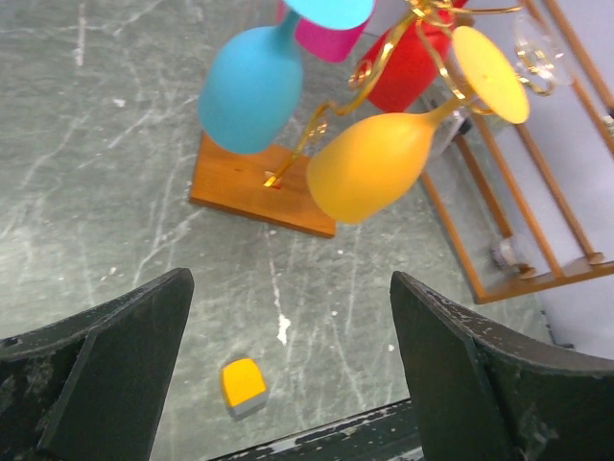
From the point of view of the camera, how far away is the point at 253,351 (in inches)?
17.80

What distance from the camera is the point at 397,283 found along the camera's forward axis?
0.445 ft

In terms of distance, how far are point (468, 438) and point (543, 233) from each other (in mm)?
601

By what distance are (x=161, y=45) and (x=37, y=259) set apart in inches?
13.67

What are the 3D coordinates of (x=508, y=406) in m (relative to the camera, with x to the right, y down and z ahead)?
(0.036, 0.031, 0.067)

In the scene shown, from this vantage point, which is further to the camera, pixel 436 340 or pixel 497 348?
pixel 436 340

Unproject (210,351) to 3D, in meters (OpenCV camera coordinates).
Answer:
(-0.109, 0.135, 0.428)

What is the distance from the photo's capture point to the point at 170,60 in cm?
54.0

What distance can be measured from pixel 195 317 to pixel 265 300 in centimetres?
9.1

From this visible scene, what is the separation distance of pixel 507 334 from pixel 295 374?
416 millimetres

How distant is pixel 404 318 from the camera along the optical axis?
125 mm

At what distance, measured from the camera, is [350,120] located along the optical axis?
68.7 centimetres

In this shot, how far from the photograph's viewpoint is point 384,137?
0.954 ft

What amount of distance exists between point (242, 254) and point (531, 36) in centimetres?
37.6

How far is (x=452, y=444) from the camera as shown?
9.0 centimetres

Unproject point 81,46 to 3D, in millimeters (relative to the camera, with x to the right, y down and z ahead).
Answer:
(-291, -241, 480)

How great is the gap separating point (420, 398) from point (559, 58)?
0.327 meters

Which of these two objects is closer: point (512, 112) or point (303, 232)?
point (512, 112)

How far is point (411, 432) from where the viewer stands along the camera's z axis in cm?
51.6

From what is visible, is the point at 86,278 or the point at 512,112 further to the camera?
the point at 86,278

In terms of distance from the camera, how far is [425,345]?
106mm

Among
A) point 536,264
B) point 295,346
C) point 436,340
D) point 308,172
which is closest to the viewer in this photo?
point 436,340

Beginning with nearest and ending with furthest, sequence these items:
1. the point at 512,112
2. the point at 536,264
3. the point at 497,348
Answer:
the point at 497,348 → the point at 512,112 → the point at 536,264
